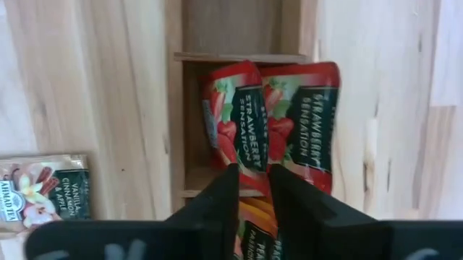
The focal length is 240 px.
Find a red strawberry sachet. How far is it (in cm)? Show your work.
Location: (234, 103)
Edges: (228, 66), (245, 184)
Apparent size = √((245 - 228)² + (184 - 66)²) = 119 px
Real size ≈ 6.5 cm
Depth = focal length × real size / apparent size = 240 × 6.5 / 119 = 13.1 cm
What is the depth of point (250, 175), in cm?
12.4
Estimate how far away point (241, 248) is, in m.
0.13
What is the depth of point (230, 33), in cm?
16.3
